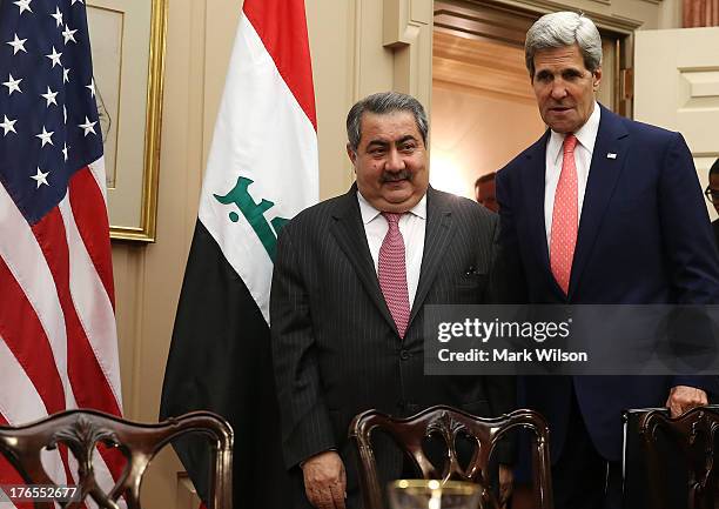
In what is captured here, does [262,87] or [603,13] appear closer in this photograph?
[262,87]

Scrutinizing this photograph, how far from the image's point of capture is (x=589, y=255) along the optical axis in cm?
263

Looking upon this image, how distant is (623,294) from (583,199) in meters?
0.26

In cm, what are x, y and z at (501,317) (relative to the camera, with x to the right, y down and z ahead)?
(36, 16, 269)

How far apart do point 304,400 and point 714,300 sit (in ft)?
3.36

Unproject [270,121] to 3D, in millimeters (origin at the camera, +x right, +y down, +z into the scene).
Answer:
(-263, -394, 3107)

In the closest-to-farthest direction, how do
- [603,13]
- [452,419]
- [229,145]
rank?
[452,419]
[229,145]
[603,13]

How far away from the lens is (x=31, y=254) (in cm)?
267

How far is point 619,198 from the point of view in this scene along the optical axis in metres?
2.64

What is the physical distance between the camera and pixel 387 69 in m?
3.96

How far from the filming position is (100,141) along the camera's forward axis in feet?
9.57

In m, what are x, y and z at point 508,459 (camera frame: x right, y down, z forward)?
(0.36, 0.50, 2.56)

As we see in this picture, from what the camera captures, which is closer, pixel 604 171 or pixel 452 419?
pixel 452 419

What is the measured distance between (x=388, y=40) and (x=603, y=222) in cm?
157

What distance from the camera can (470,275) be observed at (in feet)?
8.70

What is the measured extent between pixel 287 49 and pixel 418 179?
744 millimetres

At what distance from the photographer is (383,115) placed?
268 centimetres

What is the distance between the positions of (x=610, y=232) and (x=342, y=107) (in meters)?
1.47

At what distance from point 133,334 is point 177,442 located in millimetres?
558

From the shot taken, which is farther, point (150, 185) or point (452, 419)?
point (150, 185)

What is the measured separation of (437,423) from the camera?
2068 mm

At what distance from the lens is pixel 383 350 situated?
256 centimetres

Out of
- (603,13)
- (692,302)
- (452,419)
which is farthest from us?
(603,13)
